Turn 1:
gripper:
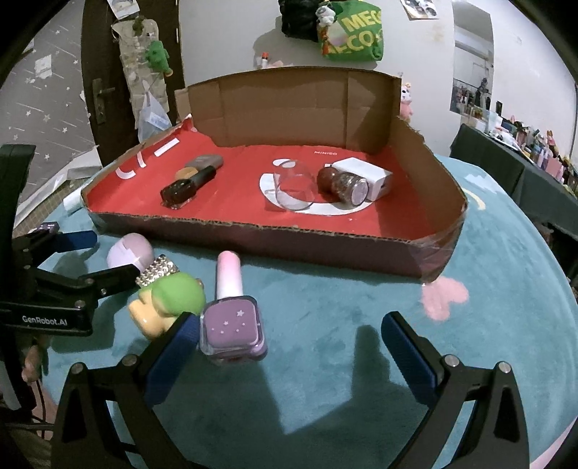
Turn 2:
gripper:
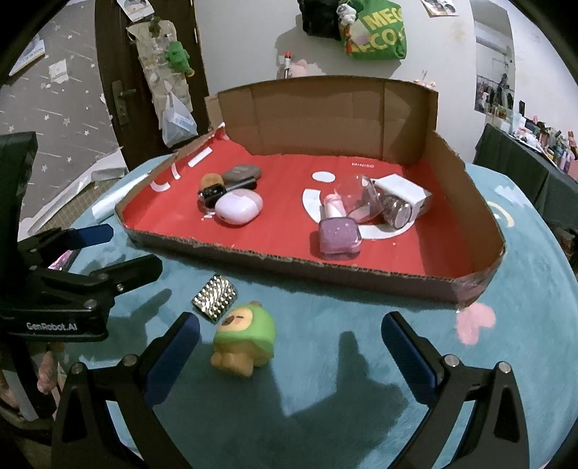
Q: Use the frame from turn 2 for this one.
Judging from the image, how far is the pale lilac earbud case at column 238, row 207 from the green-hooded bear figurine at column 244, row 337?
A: 14.2 centimetres.
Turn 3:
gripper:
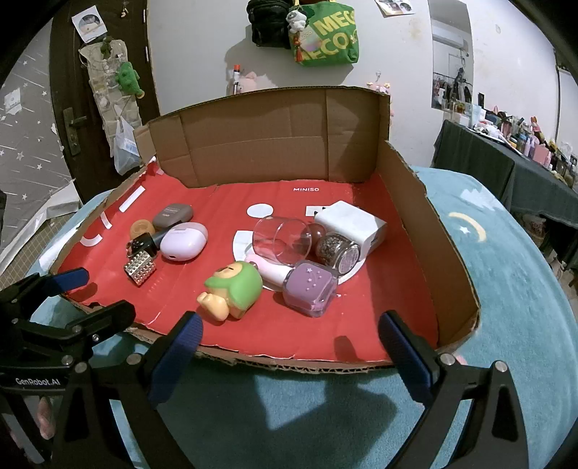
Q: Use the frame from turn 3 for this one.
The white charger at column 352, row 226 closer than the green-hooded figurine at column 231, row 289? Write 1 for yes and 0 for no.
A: 0
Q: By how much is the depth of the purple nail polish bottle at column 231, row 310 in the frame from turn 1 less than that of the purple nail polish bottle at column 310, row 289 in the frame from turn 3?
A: 4.0 centimetres.
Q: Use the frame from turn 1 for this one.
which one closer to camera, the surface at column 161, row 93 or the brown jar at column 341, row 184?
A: The brown jar at column 341, row 184.
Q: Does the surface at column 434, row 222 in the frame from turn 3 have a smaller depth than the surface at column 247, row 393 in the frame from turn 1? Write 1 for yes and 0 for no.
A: 0
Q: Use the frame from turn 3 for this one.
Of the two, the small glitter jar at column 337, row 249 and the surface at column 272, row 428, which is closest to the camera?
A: The surface at column 272, row 428.
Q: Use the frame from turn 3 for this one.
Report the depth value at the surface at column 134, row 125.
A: 92.1 centimetres.
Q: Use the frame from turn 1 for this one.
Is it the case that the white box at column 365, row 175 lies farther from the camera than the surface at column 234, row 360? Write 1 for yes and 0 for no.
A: 1
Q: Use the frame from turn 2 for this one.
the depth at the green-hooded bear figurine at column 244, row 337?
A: 11.5 centimetres.
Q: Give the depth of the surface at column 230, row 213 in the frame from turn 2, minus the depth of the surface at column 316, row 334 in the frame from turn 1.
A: 9.8 centimetres.
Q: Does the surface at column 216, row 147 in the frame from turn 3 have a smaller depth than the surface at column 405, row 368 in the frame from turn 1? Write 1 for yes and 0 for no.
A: 0
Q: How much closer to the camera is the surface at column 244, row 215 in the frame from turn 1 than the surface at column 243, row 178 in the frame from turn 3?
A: 12.1 centimetres.
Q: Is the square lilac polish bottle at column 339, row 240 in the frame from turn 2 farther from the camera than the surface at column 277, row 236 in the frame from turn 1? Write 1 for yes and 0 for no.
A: 1
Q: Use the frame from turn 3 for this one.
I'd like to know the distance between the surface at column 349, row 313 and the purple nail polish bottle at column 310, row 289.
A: 3.7 centimetres.
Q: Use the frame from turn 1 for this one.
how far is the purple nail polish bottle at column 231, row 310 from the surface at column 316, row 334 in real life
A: 5.1 centimetres.
